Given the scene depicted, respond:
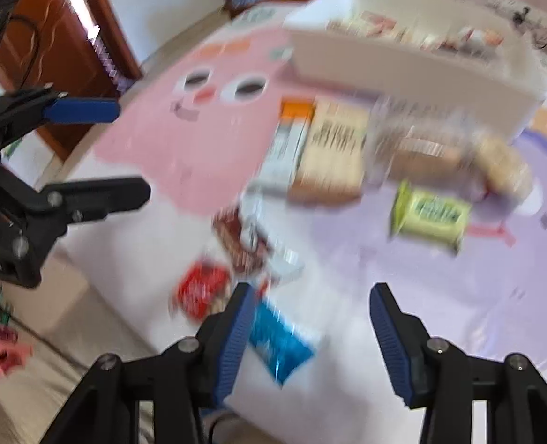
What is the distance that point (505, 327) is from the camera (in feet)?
0.530

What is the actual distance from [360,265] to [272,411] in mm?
134

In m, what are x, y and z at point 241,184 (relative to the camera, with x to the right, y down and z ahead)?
(-0.032, -0.037, 0.281)

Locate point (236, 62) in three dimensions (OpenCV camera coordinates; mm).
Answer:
(-67, -256, 411)

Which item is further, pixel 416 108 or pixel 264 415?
pixel 416 108

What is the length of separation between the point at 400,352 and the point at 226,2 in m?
1.465

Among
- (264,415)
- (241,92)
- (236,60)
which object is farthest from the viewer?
(236,60)

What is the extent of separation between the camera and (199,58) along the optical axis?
44.9cm

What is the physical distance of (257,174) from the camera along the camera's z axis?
0.279 m

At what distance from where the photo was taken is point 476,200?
0.717ft

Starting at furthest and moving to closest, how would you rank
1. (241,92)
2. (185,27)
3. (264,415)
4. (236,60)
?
(185,27)
(236,60)
(241,92)
(264,415)

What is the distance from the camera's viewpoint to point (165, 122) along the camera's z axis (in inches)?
14.45

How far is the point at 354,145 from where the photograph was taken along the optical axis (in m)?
0.259

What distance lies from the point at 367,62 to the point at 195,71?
296mm

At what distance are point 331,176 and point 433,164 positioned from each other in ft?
0.298

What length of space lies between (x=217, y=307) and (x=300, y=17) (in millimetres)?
345

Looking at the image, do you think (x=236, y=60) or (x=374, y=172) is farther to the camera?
(x=236, y=60)

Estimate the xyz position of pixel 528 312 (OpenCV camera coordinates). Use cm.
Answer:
(21.0, 8.0, 16.0)

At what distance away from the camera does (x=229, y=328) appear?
86 millimetres

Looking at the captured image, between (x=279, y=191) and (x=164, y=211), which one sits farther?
(x=164, y=211)

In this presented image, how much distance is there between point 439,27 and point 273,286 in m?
0.480

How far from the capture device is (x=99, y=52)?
1683mm

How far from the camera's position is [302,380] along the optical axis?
18.6cm
